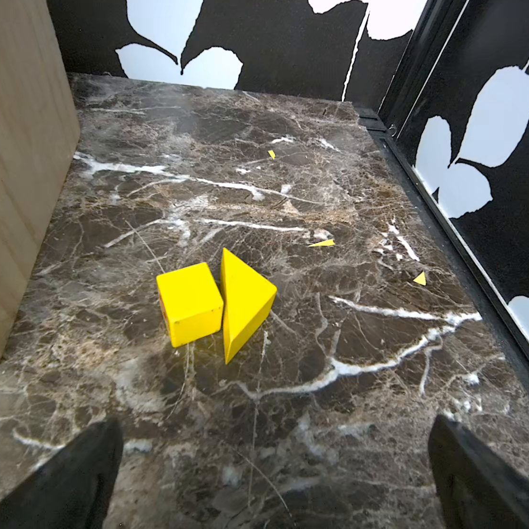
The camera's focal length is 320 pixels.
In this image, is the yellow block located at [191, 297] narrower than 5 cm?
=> Yes
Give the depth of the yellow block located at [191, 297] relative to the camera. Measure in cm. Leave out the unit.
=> 17.0
